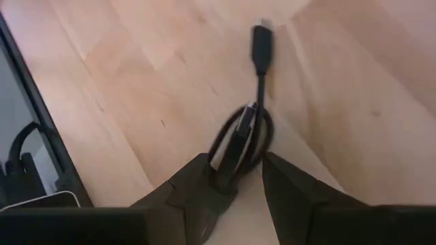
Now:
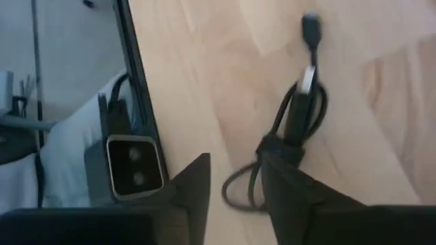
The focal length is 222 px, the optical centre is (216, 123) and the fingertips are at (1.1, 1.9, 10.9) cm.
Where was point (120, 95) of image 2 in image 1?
[23, 150]
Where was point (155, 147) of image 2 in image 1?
[76, 196]
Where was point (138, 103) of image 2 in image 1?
[53, 150]
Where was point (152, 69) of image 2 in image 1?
[56, 108]
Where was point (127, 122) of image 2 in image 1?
[36, 178]
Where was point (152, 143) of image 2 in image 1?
[69, 193]
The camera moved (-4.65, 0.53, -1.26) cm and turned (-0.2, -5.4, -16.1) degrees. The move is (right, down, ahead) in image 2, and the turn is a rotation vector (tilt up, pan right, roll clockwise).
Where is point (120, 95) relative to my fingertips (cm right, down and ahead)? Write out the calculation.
Match in image 1: (23, 150)
Lens distortion: small
Corrected for the turn = (23, 150) rotated by (0.2, 5.4, 16.1) degrees = (57, 99)
Shift in x = 57 - 120 = -63 px
Pixels from centre = 57 - 216 = -159 px
Depth = (focal length * move right - pixels from centre * move ahead) / shift = (222 * (-4.65) - (-159) * (-1.26)) / (-63) = (-1032.3 - 200.34) / (-63) = -1232.64 / (-63) = 19.6 cm
Right of the camera = (x - centre x) * depth / focal length = (120 - 216) * 19.6 / 222 = -8.5 cm
Down from the camera = (y - centre y) * depth / focal length = (95 - 123) * 19.6 / 222 = -2.5 cm
From the fingertips = (right, down, depth) - fingertips = (-8.5, -2.5, 19.6) - (1.1, 1.9, 10.9) = (-9.6, -4.4, 8.7) cm
Would the fingertips close on that exact spot? no
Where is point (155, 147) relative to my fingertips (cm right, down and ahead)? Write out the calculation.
Match in image 1: (76, 196)
Lens distortion: small
Corrected for the turn = (76, 196) rotated by (0.2, 5.4, 16.1) degrees = (90, 155)
Shift in x = 90 - 155 = -65 px
Pixels from centre = 90 - 216 = -126 px
Depth = (focal length * move right - pixels from centre * move ahead) / shift = (222 * (-4.65) - (-126) * (-1.26)) / (-65) = (-1032.3 - 158.76) / (-65) = -1191.06 / (-65) = 18.3 cm
Right of the camera = (x - centre x) * depth / focal length = (155 - 216) * 18.3 / 222 = -5.0 cm
Down from the camera = (y - centre y) * depth / focal length = (147 - 123) * 18.3 / 222 = 2.0 cm
From the fingertips = (right, down, depth) - fingertips = (-5.0, 2.0, 18.3) - (1.1, 1.9, 10.9) = (-6.1, 0.1, 7.4) cm
Would the fingertips close on that exact spot? no
